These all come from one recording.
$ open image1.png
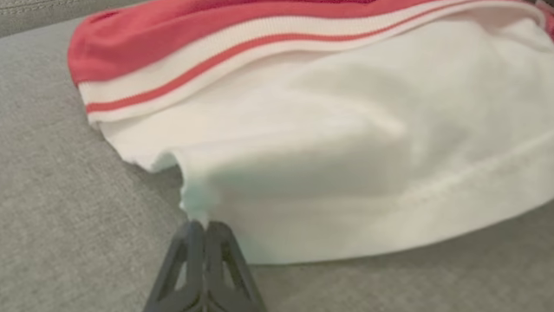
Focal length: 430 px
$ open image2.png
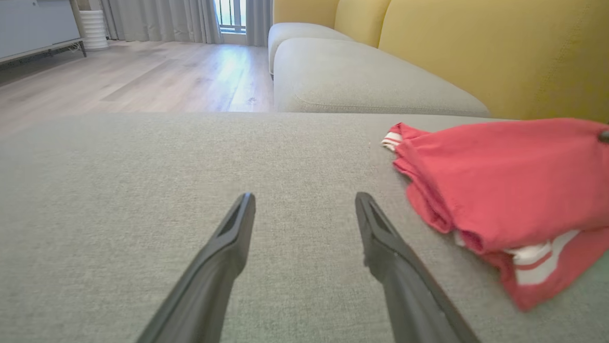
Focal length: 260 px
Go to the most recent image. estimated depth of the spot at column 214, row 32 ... 327.1 centimeters
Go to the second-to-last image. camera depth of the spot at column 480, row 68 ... 12.8 centimeters
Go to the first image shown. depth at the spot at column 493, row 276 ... 11.7 centimeters
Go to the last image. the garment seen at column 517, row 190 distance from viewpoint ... 19.5 centimeters
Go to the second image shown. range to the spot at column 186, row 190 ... 21.7 centimeters
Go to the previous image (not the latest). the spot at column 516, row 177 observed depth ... 12.0 centimeters
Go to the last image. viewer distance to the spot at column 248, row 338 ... 13.0 centimeters
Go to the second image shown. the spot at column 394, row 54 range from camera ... 131.7 centimeters
